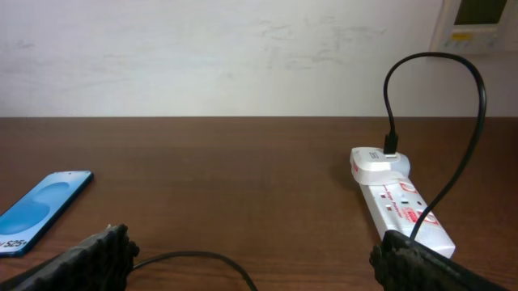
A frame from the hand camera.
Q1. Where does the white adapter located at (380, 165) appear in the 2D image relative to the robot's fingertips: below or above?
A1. Above.

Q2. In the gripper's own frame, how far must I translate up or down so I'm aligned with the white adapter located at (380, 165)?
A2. Down by 9.5 cm.

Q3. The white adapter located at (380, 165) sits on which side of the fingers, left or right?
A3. Right.

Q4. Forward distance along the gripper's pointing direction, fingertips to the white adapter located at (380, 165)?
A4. 22.8 cm.

